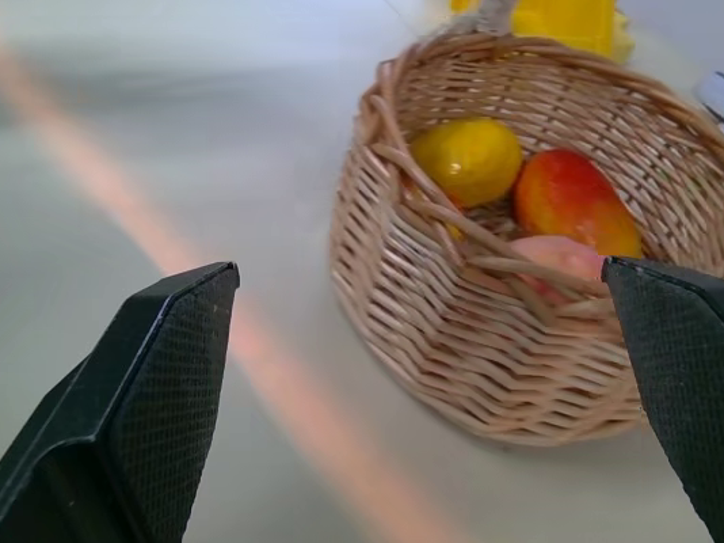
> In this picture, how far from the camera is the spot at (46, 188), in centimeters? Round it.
27 centimeters
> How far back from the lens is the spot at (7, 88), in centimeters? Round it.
32 centimeters
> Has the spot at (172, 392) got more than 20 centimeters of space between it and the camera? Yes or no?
No
